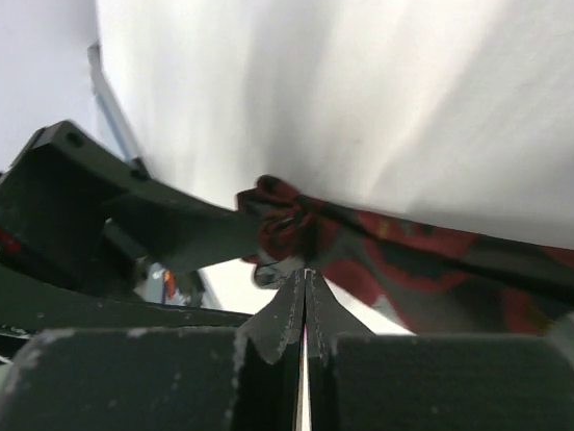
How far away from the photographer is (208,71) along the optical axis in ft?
0.997

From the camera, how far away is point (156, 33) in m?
0.365

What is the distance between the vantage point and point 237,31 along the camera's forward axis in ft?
0.834

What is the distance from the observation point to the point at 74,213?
0.603 feet

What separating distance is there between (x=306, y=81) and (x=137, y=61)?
296mm

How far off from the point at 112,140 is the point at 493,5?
1.812 feet

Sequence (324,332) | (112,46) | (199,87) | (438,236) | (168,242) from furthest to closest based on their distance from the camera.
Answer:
(112,46) → (199,87) → (168,242) → (438,236) → (324,332)

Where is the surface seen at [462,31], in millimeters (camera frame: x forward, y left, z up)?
(131, -63, 66)

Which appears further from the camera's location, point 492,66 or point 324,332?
point 492,66

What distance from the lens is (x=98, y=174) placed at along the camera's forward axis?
0.627ft

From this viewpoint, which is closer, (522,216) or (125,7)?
(522,216)

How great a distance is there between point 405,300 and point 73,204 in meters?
0.168

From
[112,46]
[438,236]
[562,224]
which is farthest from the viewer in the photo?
[112,46]

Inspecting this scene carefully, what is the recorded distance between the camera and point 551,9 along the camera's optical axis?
10.6 centimetres

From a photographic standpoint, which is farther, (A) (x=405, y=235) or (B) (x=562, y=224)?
(A) (x=405, y=235)

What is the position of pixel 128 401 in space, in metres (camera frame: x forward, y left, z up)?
(0.033, 0.014, -0.016)

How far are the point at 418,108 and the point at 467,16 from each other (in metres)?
0.038

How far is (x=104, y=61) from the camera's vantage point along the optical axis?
21.99 inches

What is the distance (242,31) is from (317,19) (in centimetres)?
7.7

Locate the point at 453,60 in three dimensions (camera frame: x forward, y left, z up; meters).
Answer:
(0.136, -0.062, 0.057)

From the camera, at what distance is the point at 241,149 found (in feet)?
0.988

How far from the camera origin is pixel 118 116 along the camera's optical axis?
52.3cm

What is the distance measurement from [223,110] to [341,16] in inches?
5.95
